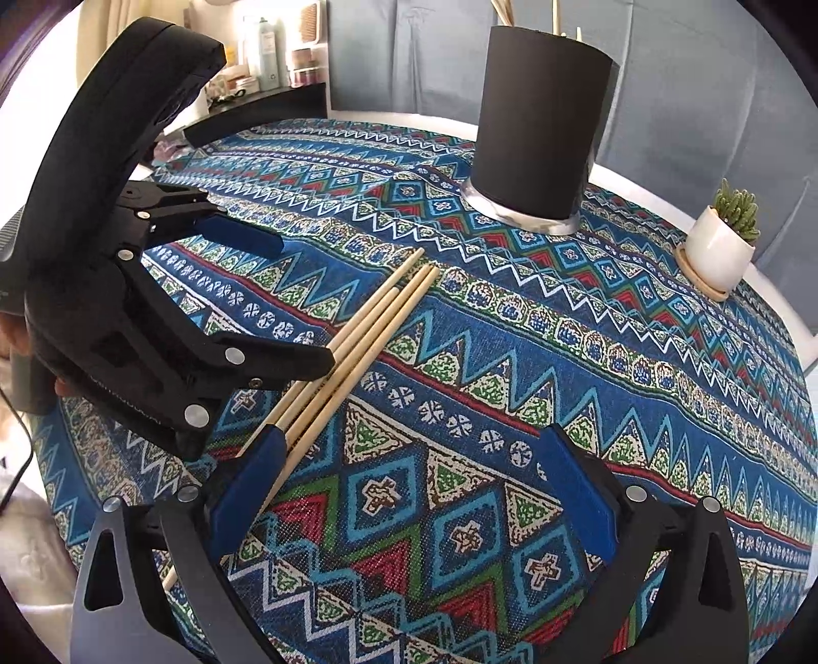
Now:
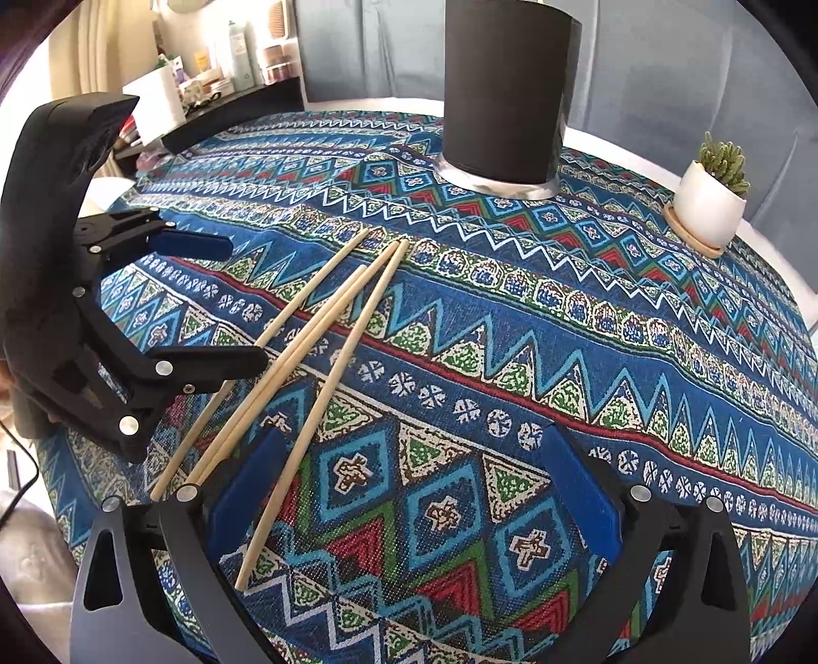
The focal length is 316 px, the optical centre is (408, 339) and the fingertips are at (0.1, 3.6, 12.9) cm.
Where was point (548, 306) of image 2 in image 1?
[567, 344]
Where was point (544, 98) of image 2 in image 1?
[577, 137]
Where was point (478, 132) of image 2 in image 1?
[510, 164]
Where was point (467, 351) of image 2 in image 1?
[492, 384]
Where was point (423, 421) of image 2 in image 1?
[450, 449]
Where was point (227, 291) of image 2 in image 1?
[253, 299]
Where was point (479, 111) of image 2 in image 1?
[512, 143]
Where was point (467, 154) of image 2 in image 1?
[496, 185]
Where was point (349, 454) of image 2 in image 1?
[378, 477]
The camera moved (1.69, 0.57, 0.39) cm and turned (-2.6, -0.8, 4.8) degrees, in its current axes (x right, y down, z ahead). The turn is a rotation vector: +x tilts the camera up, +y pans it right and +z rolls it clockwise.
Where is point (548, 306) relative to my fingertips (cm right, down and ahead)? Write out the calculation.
Same point in image 1: (567, 344)
Lens distortion: too large to triangulate
Depth ≈ 15.4 cm
Right of the camera ≈ 7.4 cm
Down from the camera ≈ -1.7 cm
From the fingertips = (right, down, depth) - fingertips = (7.4, -1.7, 15.4) - (0.1, 3.6, 12.9) = (7.3, -5.3, 2.5) cm
Would the fingertips close on that exact spot? no
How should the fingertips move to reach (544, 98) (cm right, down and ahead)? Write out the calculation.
Same point in image 1: (577, 137)
Lens distortion: too large to triangulate
Depth ≈ 15.7 cm
Right of the camera ≈ 9.5 cm
Down from the camera ≈ -17.0 cm
From the fingertips = (right, down, depth) - fingertips = (9.5, -17.0, 15.7) - (0.1, 3.6, 12.9) = (9.4, -20.6, 2.8) cm
Would the fingertips close on that exact spot? no
